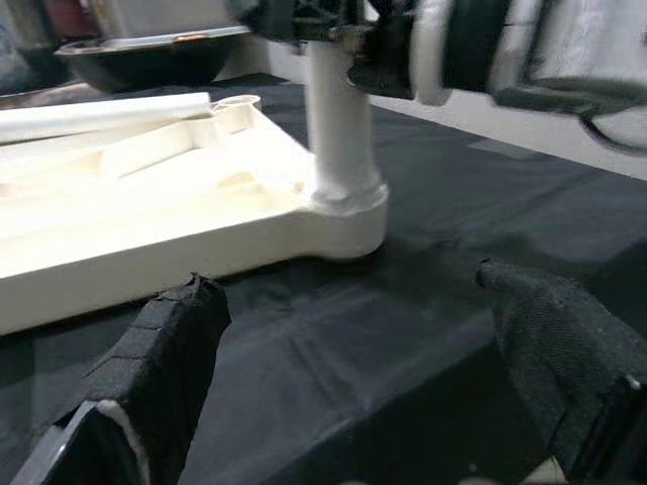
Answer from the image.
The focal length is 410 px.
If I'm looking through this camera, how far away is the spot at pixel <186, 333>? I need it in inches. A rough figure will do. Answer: About 3 in
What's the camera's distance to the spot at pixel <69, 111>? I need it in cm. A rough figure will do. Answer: About 44 cm
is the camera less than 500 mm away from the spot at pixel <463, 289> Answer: Yes
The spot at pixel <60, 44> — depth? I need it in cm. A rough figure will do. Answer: About 102 cm
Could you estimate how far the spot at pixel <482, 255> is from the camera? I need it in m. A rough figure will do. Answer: About 0.26 m
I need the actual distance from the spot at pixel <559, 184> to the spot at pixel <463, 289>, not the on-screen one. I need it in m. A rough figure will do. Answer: About 0.17 m
